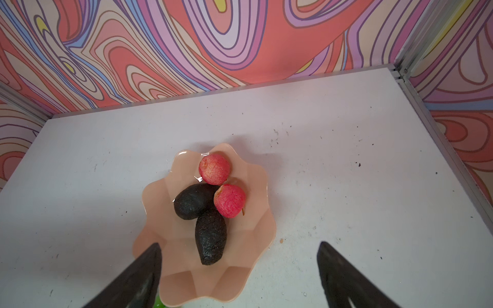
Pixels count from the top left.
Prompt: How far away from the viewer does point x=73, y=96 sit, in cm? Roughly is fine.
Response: 60 cm

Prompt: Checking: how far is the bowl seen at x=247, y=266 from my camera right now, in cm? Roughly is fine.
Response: 26 cm

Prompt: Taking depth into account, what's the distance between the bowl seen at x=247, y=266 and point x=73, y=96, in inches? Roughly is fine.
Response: 30 in

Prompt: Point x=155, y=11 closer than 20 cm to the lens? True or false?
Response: false

